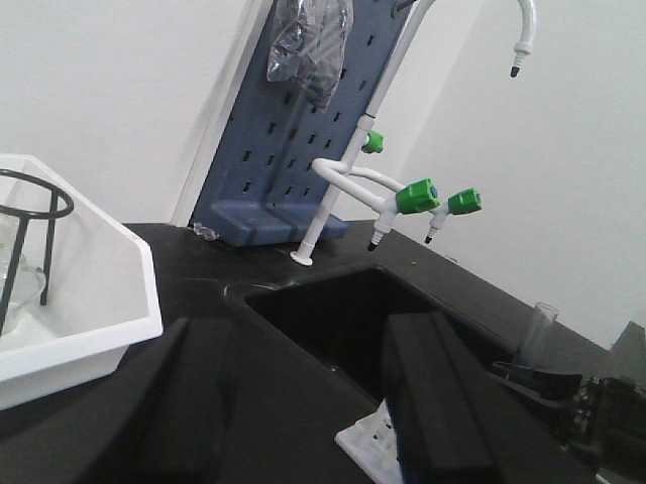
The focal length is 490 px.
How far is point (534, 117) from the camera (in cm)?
130.8
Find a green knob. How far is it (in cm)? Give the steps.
Pixel: (418, 197)
Endpoints: (397, 203), (436, 192)
Span in the image = √((436 - 397)² + (203 - 192)²) = 41 px
Real span ≈ 5.3 cm
Distance from the camera = focal length · real span / span in the image = 490 · 5.3 / 41 = 63.3 cm
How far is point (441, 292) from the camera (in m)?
1.092
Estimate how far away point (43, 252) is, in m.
0.424
